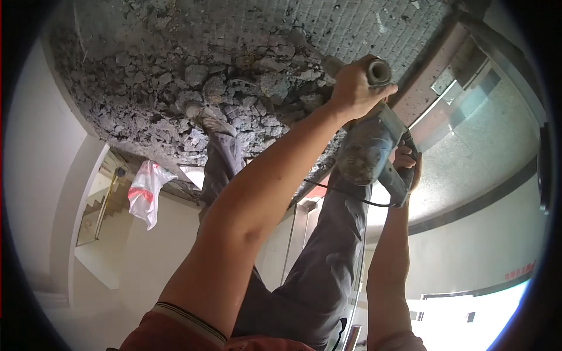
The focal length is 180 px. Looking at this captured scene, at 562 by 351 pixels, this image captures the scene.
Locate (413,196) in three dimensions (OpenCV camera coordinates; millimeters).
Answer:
(1039, 215, 1077)

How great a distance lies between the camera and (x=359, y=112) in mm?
251

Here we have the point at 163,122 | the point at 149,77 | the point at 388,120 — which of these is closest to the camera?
the point at 388,120

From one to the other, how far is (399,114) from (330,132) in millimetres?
445

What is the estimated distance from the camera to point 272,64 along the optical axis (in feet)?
1.589

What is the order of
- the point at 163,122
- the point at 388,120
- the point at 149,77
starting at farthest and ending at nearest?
1. the point at 163,122
2. the point at 149,77
3. the point at 388,120

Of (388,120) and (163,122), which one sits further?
(163,122)

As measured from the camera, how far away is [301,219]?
1446mm

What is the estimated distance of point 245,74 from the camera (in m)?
0.560

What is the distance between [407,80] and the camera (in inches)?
15.85

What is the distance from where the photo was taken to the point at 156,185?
1.404 m

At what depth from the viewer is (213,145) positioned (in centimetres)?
65.9

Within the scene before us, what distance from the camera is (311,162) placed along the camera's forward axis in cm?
25.6

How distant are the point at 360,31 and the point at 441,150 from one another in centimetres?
70.7

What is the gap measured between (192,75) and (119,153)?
194.4cm

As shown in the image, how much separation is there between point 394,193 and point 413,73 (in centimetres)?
38.9

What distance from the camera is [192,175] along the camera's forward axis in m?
1.419

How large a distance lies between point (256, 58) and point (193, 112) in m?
0.350

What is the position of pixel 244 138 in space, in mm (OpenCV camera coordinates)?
(-164, -147, 865)

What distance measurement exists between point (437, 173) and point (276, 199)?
3.696ft

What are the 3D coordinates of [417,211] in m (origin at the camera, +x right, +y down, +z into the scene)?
(1.344, 0.413, 1.304)
